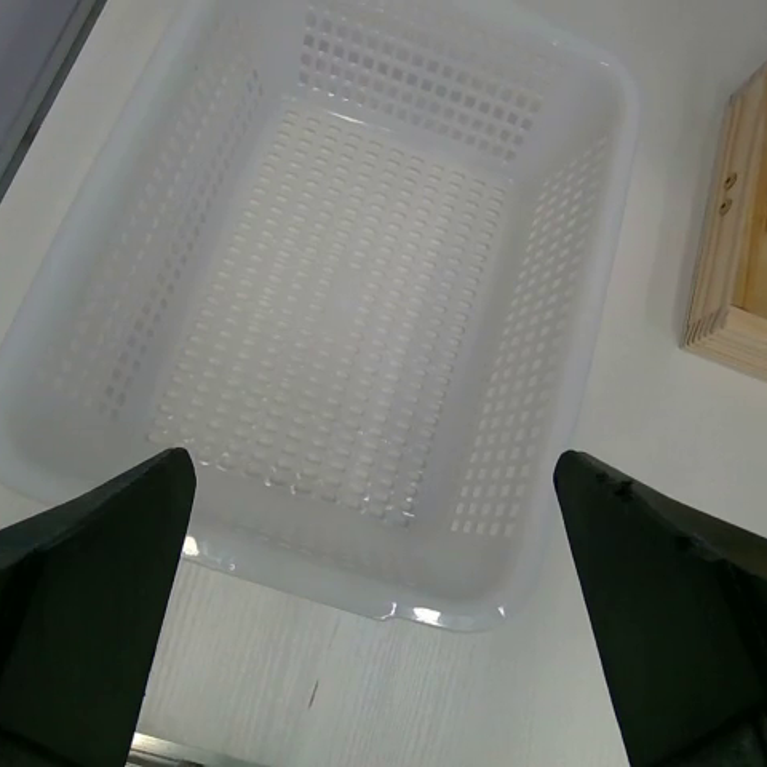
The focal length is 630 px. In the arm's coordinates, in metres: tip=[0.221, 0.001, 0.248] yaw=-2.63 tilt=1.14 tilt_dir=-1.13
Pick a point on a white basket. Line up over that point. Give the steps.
White basket: at (323, 275)
Spot straight below the gripper: (321, 525)
Gap right in the image ≈ -0.004 m
Gap up in the image ≈ 0.164 m
Image right, in the arm's axes = (cos(yaw), sin(yaw)) = (cos(-2.63), sin(-2.63)) = (-0.872, -0.490)
Image up, in the arm's axes = (-sin(yaw), cos(yaw)) = (0.490, -0.872)
Move = gap right * image right + gap up * image up = -0.004 * (-0.872, -0.490) + 0.164 * (0.490, -0.872) = (0.084, -0.141) m
Goal = tip + move = (0.221, 0.001) + (0.084, -0.141) = (0.305, -0.140) m
Distance to move = sqrt(0.084^2 + (-0.141)^2) = 0.164 m
Already lined up (within 0.02 m)? 0.164 >= 0.02, so no
